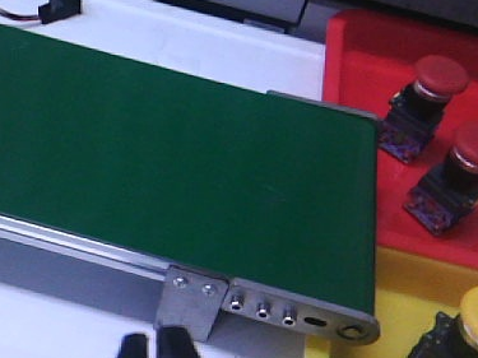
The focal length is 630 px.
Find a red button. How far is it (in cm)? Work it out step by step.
Pixel: (440, 75)
Endpoints: (416, 65), (465, 86)
Span in the image = sqrt((465 - 416)**2 + (86 - 65)**2) = 53 px
Actual span ~ 3.6 cm
Distance = focal length * actual span / span in the image = 630 * 3.6 / 53 = 42.8 cm
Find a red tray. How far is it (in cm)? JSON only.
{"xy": [372, 47], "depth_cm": 56.3}
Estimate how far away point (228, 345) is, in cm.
38.4
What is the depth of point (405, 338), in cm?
39.9
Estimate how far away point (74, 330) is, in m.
0.379
